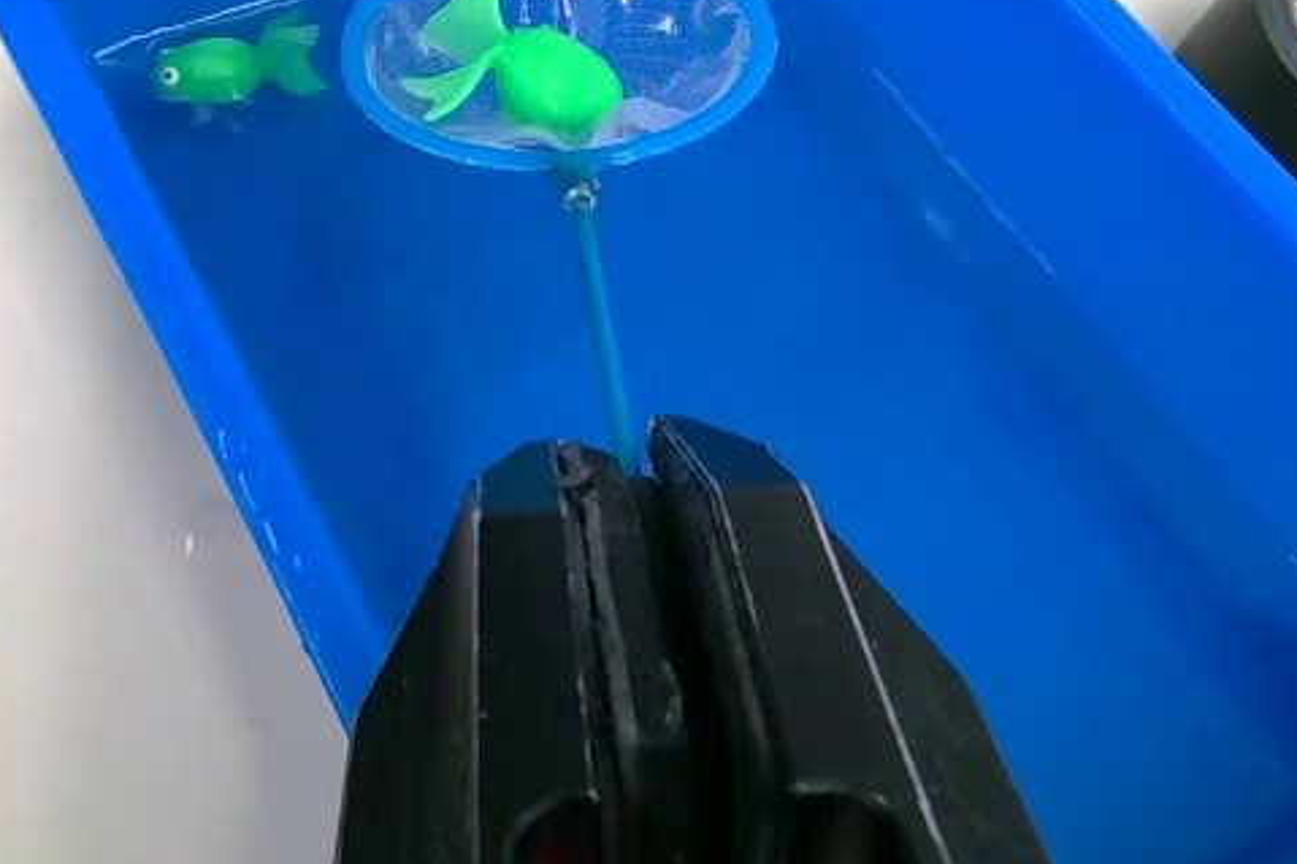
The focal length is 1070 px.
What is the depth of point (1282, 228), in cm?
19.1
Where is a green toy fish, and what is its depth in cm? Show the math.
Position in the image: (207, 71)
Edges: (156, 78), (311, 51)
Apparent size = sqrt((311 - 156)^2 + (78 - 51)^2) = 157 px
Real size ≈ 3.6 cm
Distance = focal length * real size / apparent size = 1070 * 3.6 / 157 = 24.5 cm
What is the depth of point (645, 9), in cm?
18.6
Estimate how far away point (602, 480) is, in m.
0.08
